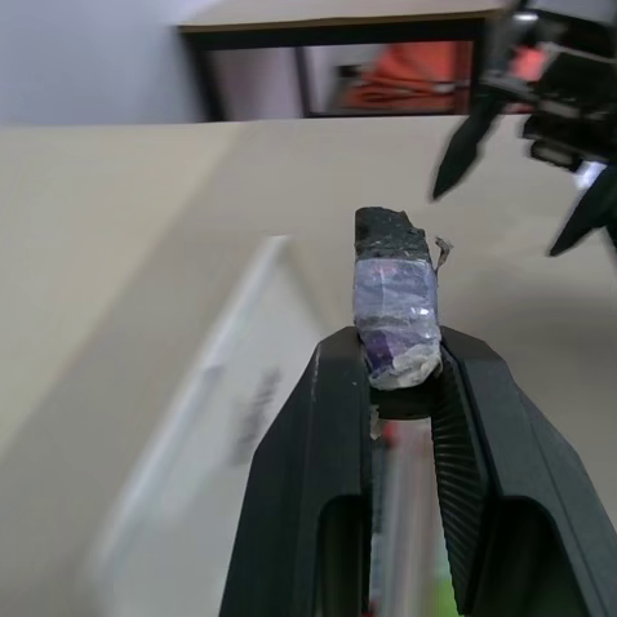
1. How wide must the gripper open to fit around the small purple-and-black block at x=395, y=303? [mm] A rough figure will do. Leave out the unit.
16
